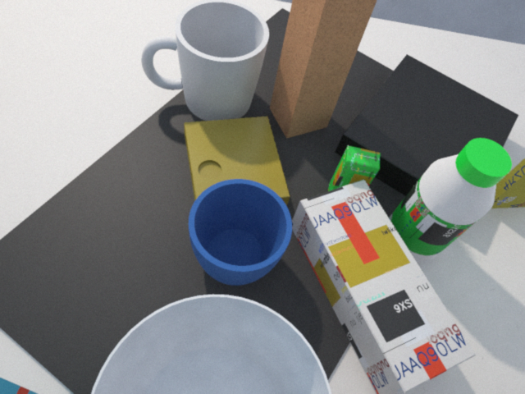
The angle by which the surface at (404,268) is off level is 0 deg.
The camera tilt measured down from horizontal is 58 deg.
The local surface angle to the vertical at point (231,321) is 10 deg.
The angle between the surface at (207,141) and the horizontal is 0 deg.
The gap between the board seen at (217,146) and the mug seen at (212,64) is 0.007 meters.
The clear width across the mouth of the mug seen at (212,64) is 0.068 meters.
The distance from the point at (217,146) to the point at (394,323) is 0.199 meters.
